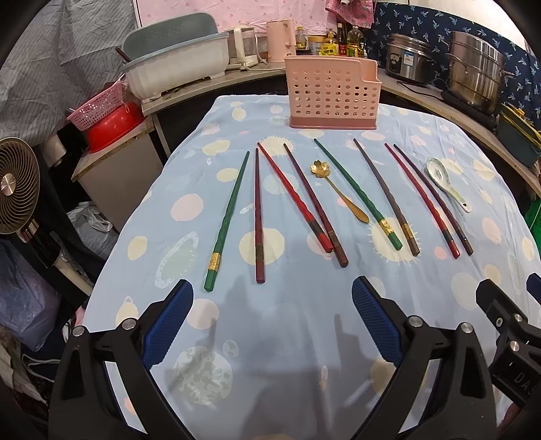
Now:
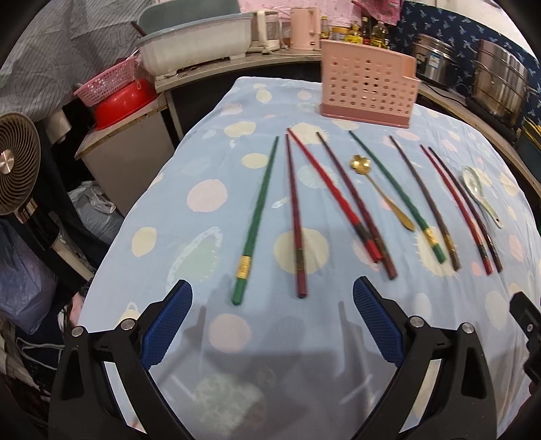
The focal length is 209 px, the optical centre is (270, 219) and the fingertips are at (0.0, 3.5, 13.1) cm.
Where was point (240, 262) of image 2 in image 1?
[211, 258]
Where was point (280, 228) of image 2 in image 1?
[245, 229]
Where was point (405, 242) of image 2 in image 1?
[359, 233]
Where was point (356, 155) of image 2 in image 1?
[317, 160]
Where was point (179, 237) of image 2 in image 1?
[164, 242]
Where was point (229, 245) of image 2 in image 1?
[204, 245]
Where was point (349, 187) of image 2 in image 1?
[308, 189]
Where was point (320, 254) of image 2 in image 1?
[277, 248]
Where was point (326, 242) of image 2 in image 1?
[283, 238]
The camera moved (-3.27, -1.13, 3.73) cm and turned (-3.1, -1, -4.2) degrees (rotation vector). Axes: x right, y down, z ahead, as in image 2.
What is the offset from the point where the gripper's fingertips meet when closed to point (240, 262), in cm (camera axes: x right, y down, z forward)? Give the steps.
In image 1: (211, 258)
Lens distortion: too large to triangulate
Estimated depth ≈ 16.6 cm
Right of the camera = (x − centre x) × depth / focal length = (240 − 270) × 16.6 / 209 = -2.4 cm
Down from the camera = (y − centre y) × depth / focal length = (262 − 219) × 16.6 / 209 = 3.4 cm
From the fingertips = (right, down, depth) − fingertips = (-2.4, 3.4, 16.6) − (0.0, 3.5, 13.1) = (-2.4, -0.1, 3.5) cm
Between the fingers? no
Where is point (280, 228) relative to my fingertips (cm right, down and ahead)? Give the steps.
In image 1: (245, 229)
Lens distortion: small
Corrected for the turn = (245, 229) rotated by (3.1, 1, 4.2) degrees = (248, 216)
Shift in x = 248 − 280 = -32 px
Pixels from centre = 248 − 270 = -22 px
Depth = (focal length × move right − pixels from centre × move ahead) / shift = (209 × (-3.27) − (-22) × 3.73) / (-32) = (-683.43 − (-82.06)) / (-32) = -601.37 / (-32) = 18.8 cm
Right of the camera = (x − centre x) × depth / focal length = (280 − 270) × 18.8 / 209 = 0.9 cm
Down from the camera = (y − centre y) × depth / focal length = (228 − 219) × 18.8 / 209 = 0.8 cm
From the fingertips = (right, down, depth) − fingertips = (0.9, 0.8, 18.8) − (0.0, 3.5, 13.1) = (0.9, -2.7, 5.7) cm
Between the fingers? no
